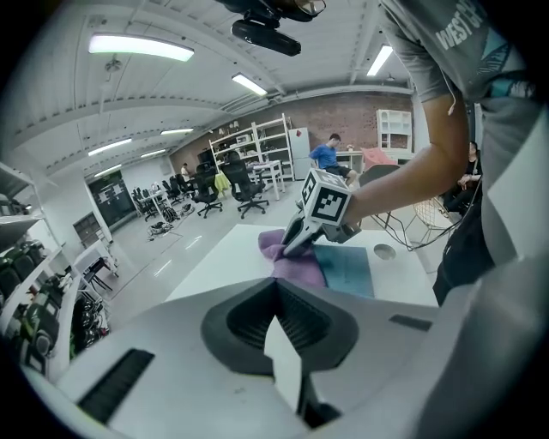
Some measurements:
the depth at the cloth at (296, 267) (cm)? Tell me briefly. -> 26.5 cm.
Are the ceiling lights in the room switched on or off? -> Switched on
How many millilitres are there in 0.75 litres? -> 750 millilitres
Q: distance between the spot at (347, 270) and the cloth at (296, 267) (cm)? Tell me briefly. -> It comes to 11.6 cm.
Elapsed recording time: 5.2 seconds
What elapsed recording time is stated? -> The stated elapsed recording time is 5.2 seconds.
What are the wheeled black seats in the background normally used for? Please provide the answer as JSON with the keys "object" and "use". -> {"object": "office chair", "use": "sitting at a desk or table"}
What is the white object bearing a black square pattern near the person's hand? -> It is a cube-shaped block with fiducial markers printed on its faces.
